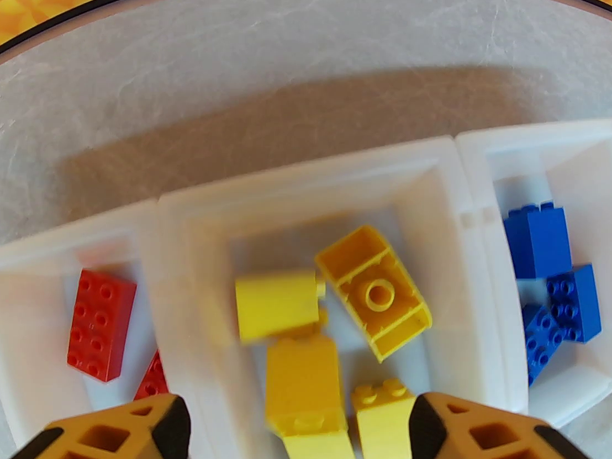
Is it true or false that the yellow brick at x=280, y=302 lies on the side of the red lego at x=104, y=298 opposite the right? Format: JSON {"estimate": "false"}
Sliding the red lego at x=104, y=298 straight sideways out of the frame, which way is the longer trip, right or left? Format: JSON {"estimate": "right"}
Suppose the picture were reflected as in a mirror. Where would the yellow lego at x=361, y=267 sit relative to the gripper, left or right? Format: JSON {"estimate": "left"}
